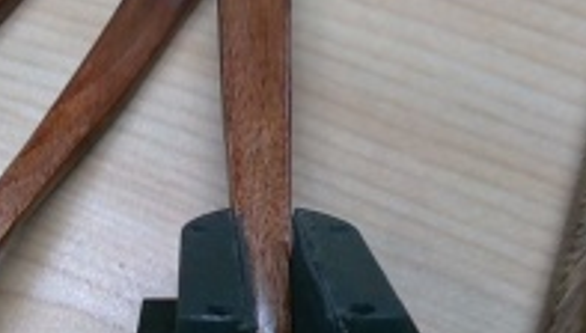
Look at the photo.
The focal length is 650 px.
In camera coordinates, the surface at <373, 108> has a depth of 146 mm.
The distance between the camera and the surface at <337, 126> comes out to 143 mm.
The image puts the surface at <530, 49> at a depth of 159 mm.
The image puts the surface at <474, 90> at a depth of 151 mm.
